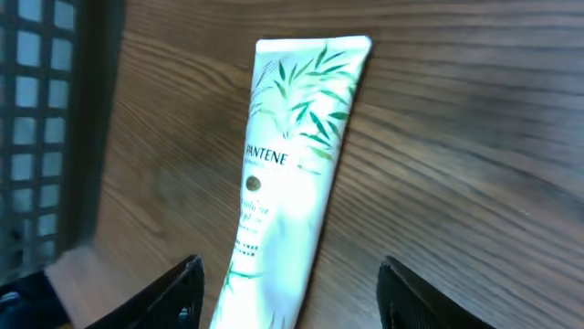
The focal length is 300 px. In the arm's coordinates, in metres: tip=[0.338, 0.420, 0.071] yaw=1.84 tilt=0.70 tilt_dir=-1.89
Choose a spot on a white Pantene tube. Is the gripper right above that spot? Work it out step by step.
White Pantene tube: at (307, 69)
Spot straight below the gripper: (371, 222)
Gap right in the image ≈ -0.032 m
Gap up in the image ≈ 0.080 m
Image right, in the arm's axes = (cos(yaw), sin(yaw)) = (cos(1.84), sin(1.84)) = (-0.266, 0.964)
Image up, in the arm's axes = (-sin(yaw), cos(yaw)) = (-0.964, -0.266)
Move = gap right * image right + gap up * image up = -0.032 * (-0.266, 0.964) + 0.080 * (-0.964, -0.266) = (-0.069, -0.052) m
New position = tip + move = (0.338, 0.420) + (-0.069, -0.052) = (0.269, 0.368) m
Distance to move = sqrt((-0.069)^2 + (-0.052)^2) = 0.086 m
Lined up (within 0.02 m)? 0.086 >= 0.02, so no
